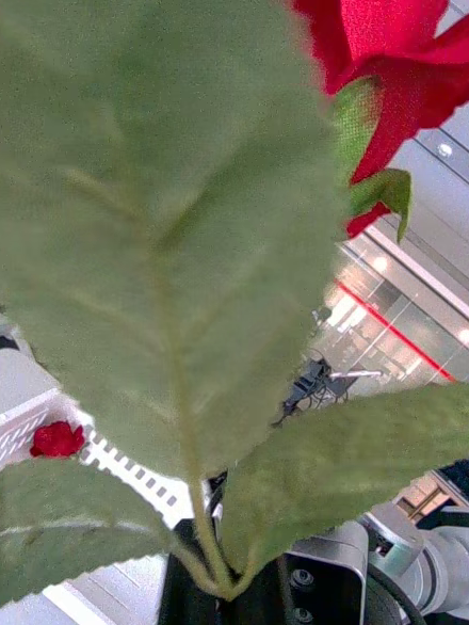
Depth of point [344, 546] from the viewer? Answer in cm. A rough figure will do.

Approximately 14 centimeters.

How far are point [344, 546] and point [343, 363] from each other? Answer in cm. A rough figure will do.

Approximately 561 centimeters.

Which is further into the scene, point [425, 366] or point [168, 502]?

My answer is point [425, 366].

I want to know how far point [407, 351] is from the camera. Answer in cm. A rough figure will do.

I'd estimate 537 centimeters.

